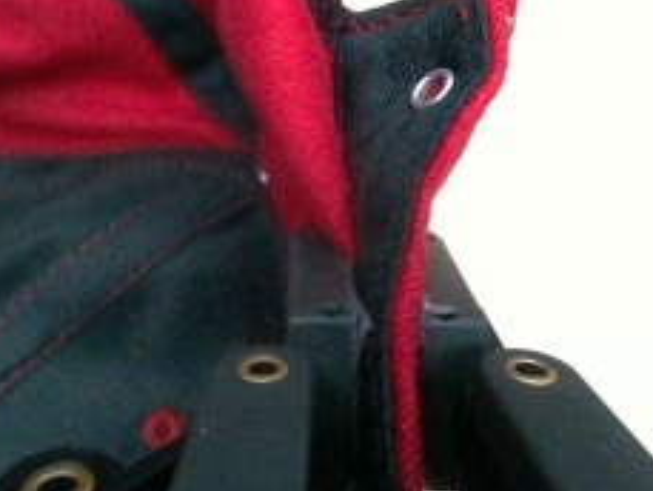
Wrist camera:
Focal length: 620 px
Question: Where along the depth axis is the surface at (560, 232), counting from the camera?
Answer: Approximately 20.8 cm

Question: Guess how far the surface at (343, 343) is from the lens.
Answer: Approximately 8.0 cm

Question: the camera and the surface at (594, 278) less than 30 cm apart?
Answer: Yes

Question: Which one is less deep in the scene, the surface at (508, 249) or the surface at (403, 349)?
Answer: The surface at (403, 349)

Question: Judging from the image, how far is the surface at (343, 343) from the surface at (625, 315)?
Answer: Approximately 15.2 cm

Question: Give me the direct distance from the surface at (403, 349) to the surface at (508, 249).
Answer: Approximately 13.1 cm

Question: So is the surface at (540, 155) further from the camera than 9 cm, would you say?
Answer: Yes

